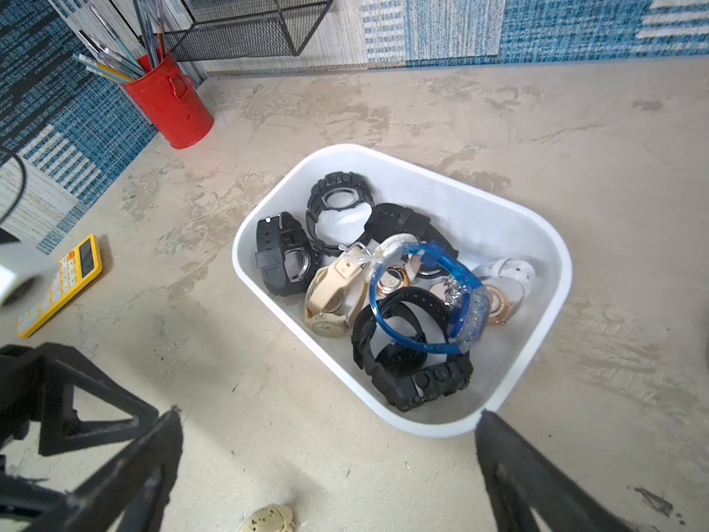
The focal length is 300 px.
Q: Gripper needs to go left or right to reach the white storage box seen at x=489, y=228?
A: right
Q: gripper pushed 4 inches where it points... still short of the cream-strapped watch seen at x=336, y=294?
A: Yes
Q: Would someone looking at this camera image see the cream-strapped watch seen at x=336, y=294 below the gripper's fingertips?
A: No
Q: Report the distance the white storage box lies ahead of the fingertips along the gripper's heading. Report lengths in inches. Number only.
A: 6.5
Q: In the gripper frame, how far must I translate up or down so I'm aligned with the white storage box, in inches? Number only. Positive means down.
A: -0.2
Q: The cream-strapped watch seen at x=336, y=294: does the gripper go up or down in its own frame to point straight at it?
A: down
